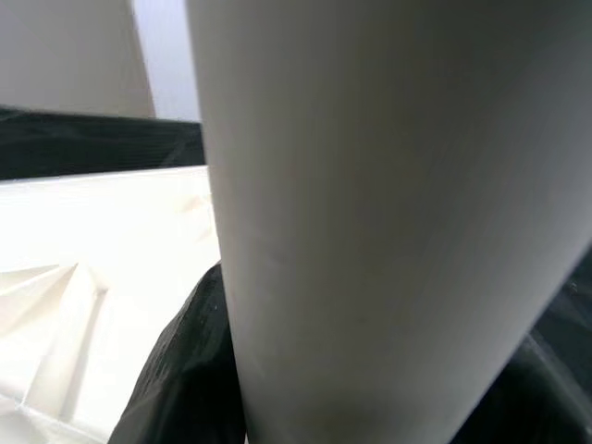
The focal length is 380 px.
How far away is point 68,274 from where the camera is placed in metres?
0.297

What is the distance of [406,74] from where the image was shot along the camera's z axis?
4.0 centimetres

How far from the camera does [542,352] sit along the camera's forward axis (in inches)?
2.38

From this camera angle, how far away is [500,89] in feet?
0.131

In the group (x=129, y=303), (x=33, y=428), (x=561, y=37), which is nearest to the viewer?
(x=561, y=37)

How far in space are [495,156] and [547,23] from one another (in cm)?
1.4

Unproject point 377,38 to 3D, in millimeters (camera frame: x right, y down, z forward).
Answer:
(9, -19, 39)

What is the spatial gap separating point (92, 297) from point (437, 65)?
31.3cm

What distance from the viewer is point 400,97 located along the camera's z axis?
4.1 centimetres

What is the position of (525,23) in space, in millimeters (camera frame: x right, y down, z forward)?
(23, -20, 37)

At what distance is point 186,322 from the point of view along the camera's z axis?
61mm

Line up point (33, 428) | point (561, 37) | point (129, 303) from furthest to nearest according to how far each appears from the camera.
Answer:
point (129, 303) > point (33, 428) > point (561, 37)

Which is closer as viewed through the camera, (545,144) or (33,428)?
(545,144)

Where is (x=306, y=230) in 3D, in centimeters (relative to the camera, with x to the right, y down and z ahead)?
(0.1, 0.2, 5.0)

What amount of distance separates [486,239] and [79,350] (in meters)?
0.284

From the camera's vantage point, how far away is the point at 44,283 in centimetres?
29.0

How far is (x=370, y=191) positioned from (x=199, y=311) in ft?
0.117

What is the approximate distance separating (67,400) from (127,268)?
0.353 feet

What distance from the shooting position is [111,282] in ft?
0.985

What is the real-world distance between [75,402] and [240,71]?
9.92 inches

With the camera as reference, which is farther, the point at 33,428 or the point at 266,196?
the point at 33,428

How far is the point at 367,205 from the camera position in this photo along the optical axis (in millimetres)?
46

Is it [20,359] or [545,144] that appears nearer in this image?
[545,144]
